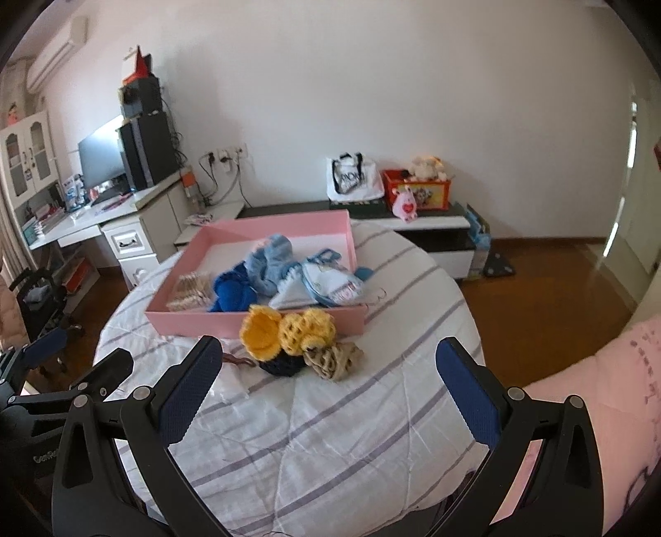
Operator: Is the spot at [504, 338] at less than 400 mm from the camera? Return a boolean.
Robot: False
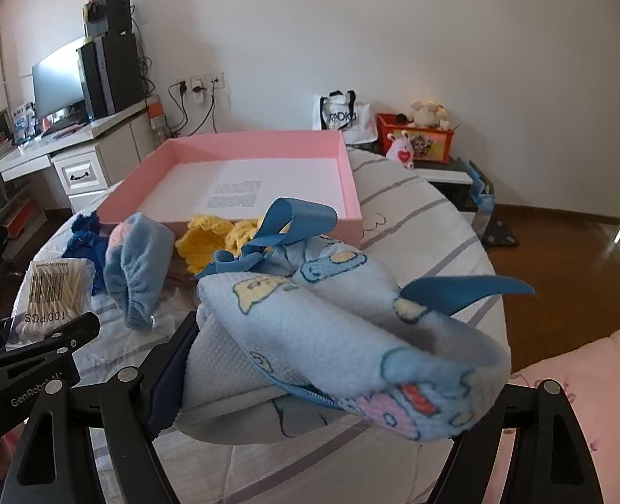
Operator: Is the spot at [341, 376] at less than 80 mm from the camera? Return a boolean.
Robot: True
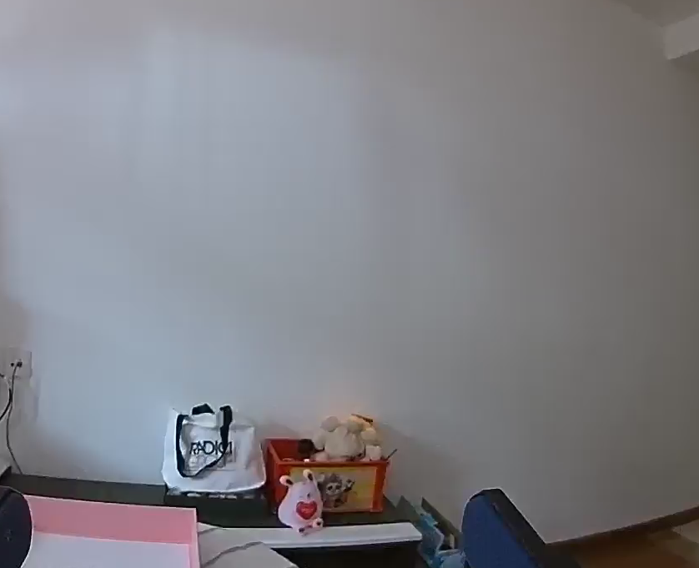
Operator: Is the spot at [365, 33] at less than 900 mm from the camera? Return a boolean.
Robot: False
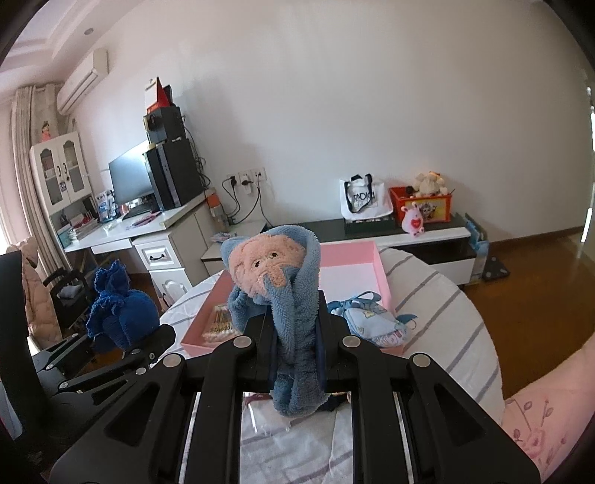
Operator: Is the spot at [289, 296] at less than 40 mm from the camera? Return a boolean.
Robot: False
